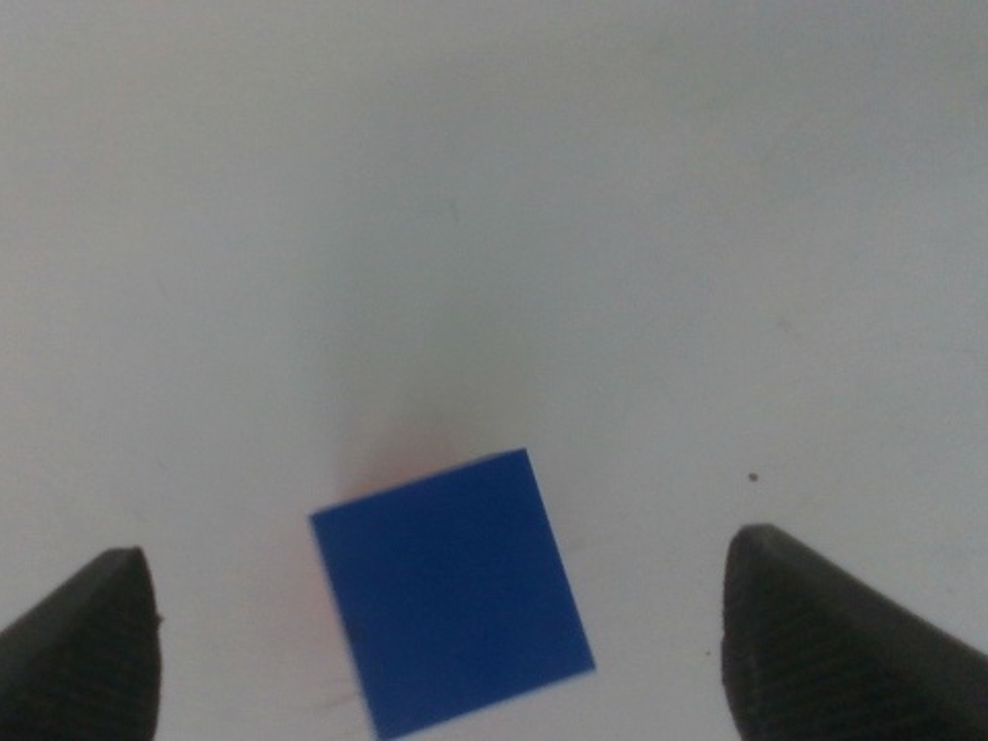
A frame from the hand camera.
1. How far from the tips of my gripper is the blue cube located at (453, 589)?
approx. 11.9 centimeters
